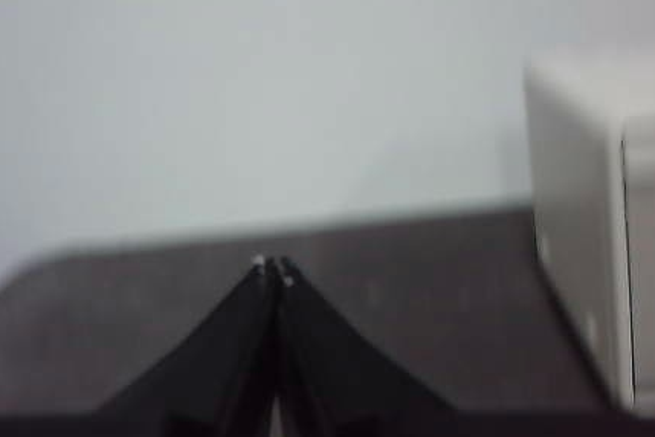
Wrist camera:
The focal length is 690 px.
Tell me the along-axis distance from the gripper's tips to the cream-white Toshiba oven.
about 8.9 in
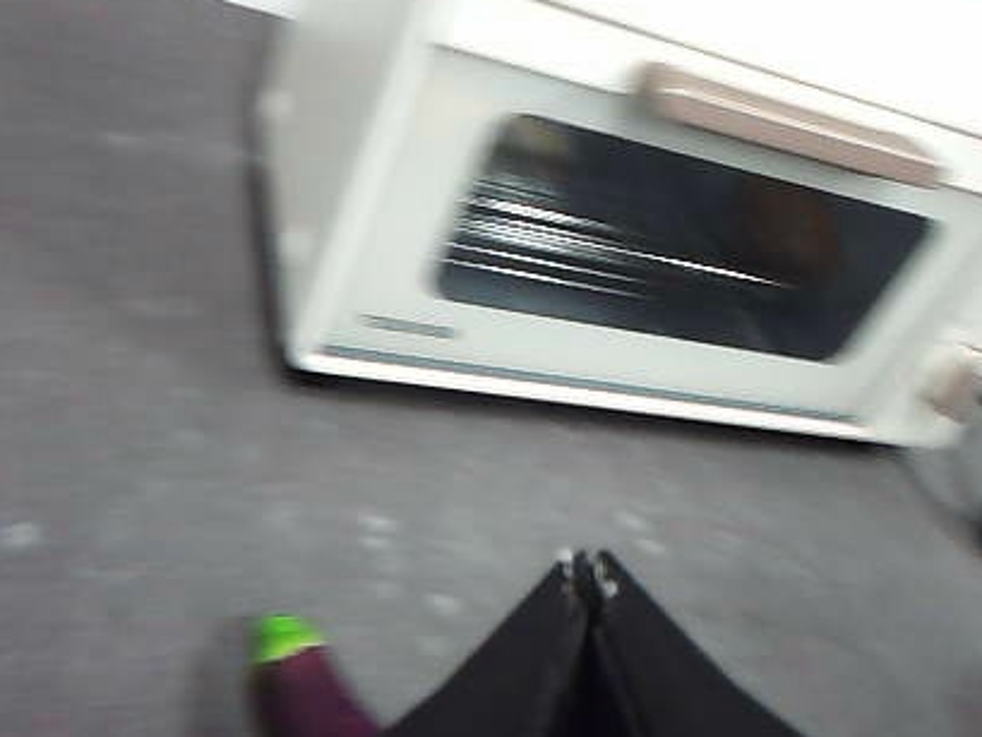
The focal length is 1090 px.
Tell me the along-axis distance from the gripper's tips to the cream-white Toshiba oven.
about 14.4 in
